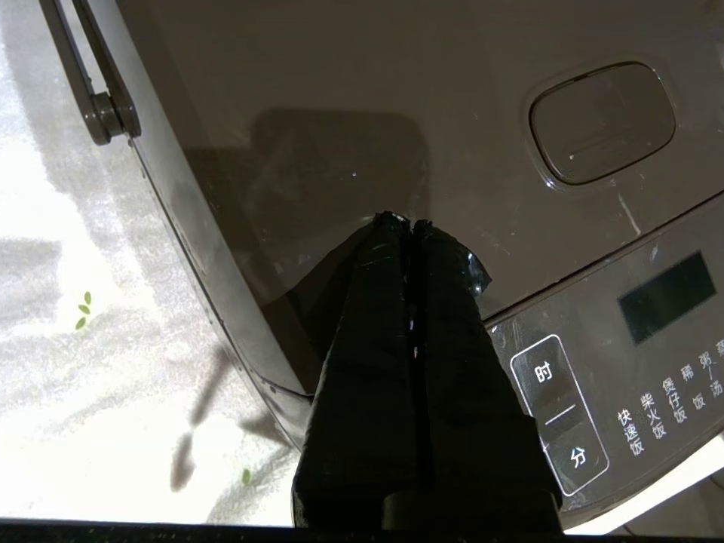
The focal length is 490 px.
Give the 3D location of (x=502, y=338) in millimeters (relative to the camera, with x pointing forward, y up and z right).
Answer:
(142, -19, 40)

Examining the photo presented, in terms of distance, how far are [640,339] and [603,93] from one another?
85 millimetres

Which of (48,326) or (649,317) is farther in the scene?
(48,326)

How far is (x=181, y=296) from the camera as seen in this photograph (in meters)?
0.302

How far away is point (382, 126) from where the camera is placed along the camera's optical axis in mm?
158

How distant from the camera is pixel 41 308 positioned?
281mm

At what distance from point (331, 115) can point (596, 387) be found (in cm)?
11.6

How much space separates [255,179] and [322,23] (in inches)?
2.40

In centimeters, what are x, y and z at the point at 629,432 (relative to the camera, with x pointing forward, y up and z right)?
(15.0, -4.9, 8.1)

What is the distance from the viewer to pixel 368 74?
0.162 m

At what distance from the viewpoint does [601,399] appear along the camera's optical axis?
148 mm

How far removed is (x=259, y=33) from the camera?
0.160 metres

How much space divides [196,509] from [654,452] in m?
0.240

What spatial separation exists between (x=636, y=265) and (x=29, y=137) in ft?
1.078

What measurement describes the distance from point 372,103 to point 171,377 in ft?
0.692

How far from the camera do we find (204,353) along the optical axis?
0.982 feet

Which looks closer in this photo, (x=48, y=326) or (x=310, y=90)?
(x=310, y=90)

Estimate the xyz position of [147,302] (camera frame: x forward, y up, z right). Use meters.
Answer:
(0.296, -0.019, -0.129)

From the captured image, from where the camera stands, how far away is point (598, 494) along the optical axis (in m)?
0.146

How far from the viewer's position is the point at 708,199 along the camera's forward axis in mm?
179
